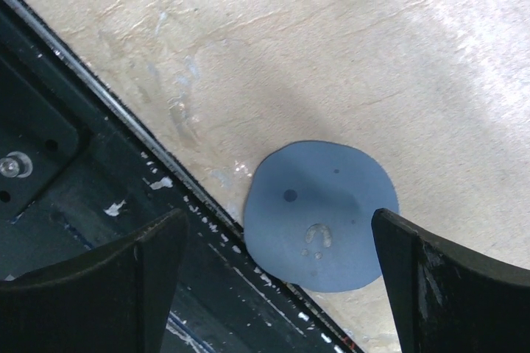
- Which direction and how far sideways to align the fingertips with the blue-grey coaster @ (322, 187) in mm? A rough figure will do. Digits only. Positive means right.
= +21
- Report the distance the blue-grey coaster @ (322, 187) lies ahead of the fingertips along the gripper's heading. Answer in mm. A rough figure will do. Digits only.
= 18
